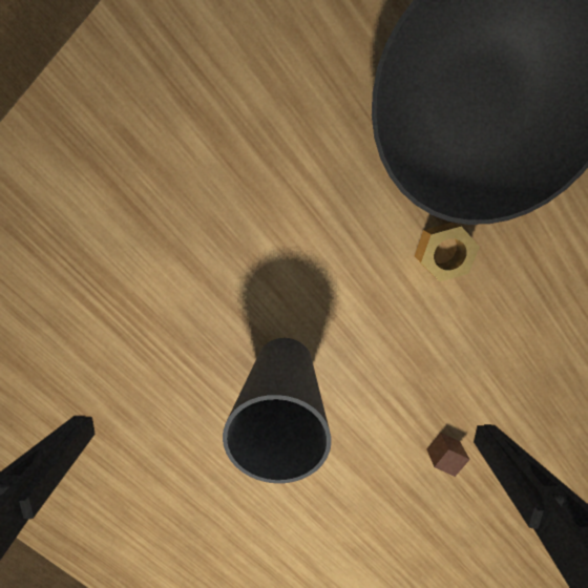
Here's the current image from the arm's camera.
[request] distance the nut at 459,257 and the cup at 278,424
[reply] 197 mm
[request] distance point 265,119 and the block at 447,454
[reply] 328 mm
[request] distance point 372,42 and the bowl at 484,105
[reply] 91 mm
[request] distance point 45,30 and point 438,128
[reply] 1149 mm
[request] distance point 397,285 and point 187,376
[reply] 209 mm
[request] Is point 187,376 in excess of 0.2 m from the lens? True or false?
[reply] true
